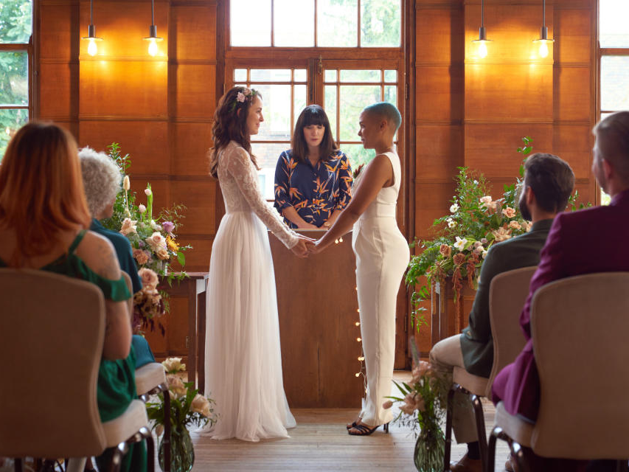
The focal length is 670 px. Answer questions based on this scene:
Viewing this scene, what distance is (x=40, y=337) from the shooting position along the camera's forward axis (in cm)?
171

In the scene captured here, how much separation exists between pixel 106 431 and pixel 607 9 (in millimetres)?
5757

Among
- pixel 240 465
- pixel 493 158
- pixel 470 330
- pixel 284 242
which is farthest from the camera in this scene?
pixel 493 158

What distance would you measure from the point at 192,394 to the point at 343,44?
3.95 meters

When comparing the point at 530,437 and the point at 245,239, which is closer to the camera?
the point at 530,437

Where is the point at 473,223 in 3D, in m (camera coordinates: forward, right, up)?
(3.96, 0.94, 0.08)

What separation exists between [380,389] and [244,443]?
791mm

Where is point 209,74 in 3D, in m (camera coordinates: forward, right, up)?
(5.84, -0.91, 1.40)

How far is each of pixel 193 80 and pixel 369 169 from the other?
2795mm

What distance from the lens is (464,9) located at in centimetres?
570

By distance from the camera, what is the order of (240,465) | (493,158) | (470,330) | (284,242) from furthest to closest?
(493,158) > (284,242) > (240,465) > (470,330)

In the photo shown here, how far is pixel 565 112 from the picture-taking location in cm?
582

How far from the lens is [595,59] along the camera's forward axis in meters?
5.89

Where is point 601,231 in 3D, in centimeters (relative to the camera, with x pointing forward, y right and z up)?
(175, 75, 1)

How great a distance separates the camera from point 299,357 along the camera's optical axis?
4.16 metres

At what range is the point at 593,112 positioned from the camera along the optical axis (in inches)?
231

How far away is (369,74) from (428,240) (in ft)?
5.05

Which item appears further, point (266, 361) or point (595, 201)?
point (595, 201)

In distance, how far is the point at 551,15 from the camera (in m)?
5.73

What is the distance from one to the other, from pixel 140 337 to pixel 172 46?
3.95 metres

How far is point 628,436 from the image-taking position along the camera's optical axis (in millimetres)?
1781

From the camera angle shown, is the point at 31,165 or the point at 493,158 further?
the point at 493,158

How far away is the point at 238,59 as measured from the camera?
5903 millimetres
